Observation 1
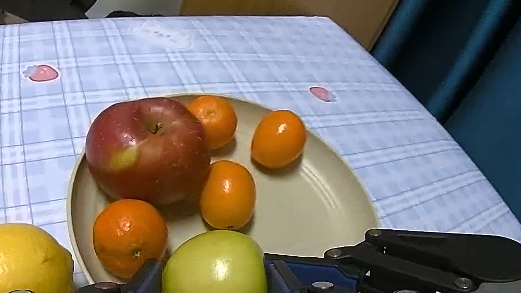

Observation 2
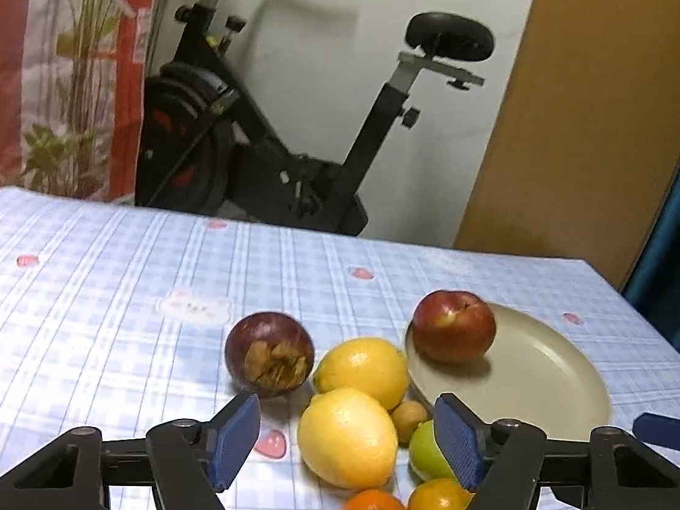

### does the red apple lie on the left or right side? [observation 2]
Right

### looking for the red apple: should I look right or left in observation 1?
Left

